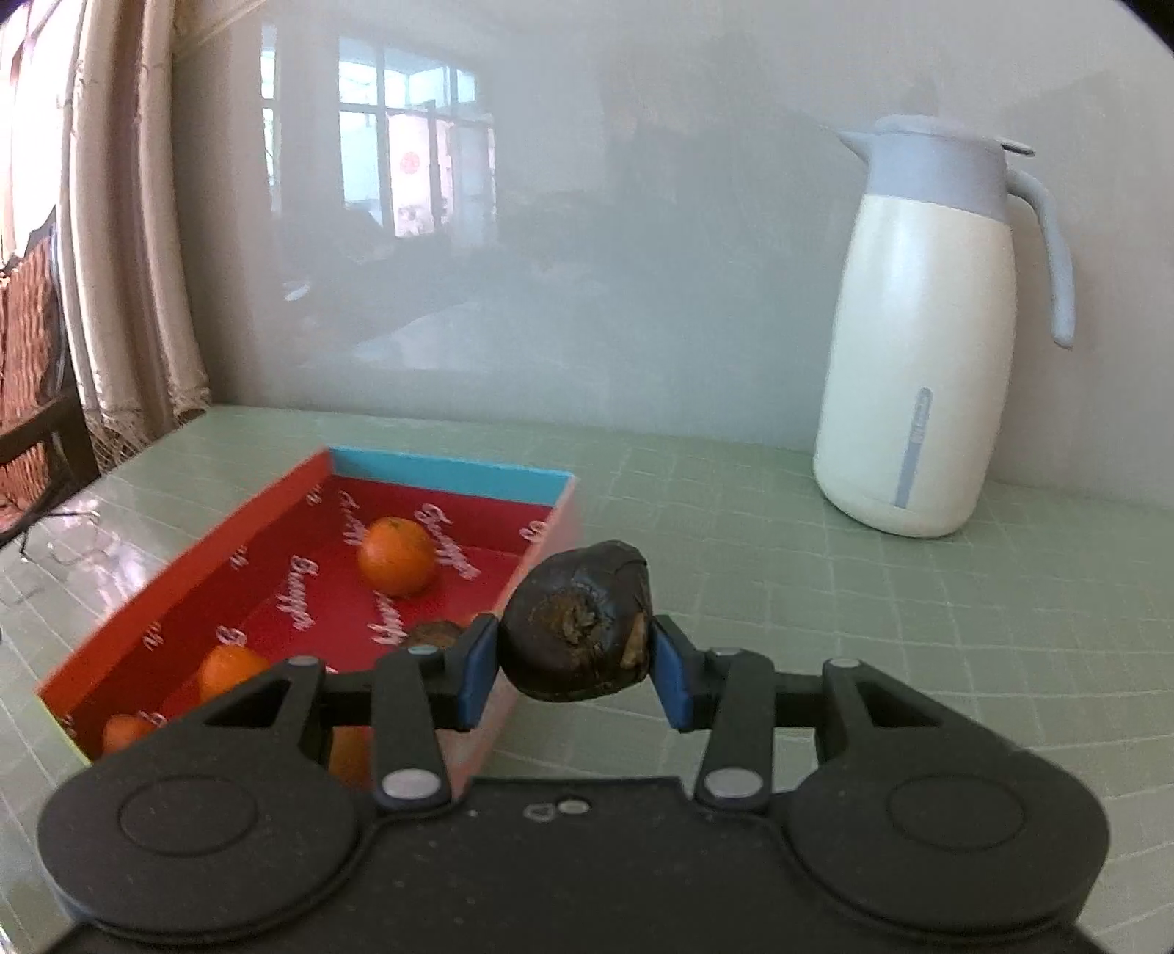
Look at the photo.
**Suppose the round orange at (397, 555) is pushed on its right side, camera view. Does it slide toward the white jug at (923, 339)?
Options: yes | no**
no

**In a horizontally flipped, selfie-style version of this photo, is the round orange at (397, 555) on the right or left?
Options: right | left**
right

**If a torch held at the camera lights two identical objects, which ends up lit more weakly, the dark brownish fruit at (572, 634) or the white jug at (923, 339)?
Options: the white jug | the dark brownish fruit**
the white jug

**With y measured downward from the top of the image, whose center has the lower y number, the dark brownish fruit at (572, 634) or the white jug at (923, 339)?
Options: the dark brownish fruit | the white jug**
the white jug

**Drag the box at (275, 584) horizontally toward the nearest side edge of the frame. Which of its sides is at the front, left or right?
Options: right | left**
left

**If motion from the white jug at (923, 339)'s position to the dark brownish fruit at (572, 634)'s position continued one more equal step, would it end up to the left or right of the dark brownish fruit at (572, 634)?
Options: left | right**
left

